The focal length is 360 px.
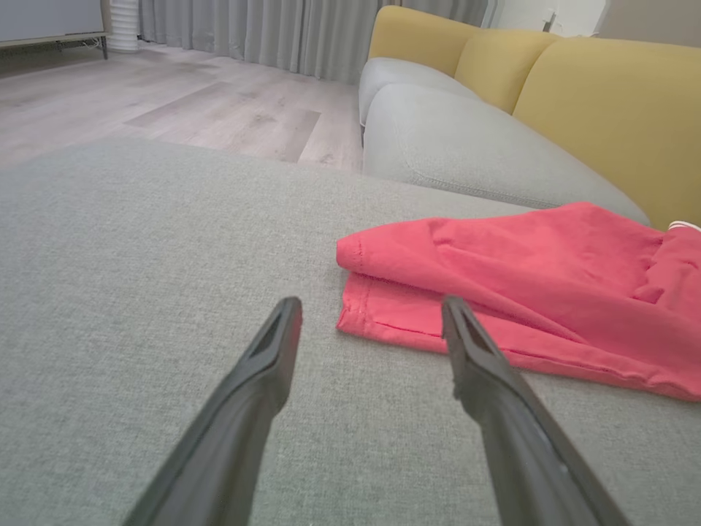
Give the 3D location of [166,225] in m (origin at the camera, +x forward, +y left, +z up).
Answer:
(0.277, 0.139, 0.028)

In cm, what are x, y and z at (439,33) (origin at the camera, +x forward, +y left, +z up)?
(245.8, -61.2, 158.7)

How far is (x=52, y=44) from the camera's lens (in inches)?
94.37

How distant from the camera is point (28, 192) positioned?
299 mm

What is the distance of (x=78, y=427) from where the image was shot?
15.4 centimetres

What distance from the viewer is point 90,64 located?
88.09 inches

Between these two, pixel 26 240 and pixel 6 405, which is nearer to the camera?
pixel 6 405

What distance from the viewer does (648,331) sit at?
0.22 m

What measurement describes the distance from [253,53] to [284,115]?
179.6cm

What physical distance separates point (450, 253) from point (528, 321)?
7.6cm

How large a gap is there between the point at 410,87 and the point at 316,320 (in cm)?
139.3

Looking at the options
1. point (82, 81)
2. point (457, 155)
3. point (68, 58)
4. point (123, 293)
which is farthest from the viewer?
point (68, 58)

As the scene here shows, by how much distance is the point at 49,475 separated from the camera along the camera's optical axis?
0.14 meters

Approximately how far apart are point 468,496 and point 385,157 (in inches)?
28.24

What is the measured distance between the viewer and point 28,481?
13.7 centimetres

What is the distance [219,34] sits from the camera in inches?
130.49

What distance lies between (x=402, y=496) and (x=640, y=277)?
0.29 metres

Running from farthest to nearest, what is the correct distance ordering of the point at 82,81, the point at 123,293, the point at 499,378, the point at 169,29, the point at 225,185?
the point at 169,29 > the point at 82,81 > the point at 225,185 > the point at 123,293 > the point at 499,378

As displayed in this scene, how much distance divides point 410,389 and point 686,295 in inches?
9.71

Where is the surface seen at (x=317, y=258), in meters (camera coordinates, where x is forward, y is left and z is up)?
(0.269, 0.025, 0.003)

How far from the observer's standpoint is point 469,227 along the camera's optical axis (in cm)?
31.3

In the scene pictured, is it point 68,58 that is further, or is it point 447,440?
point 68,58

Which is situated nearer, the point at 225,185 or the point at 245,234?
the point at 245,234
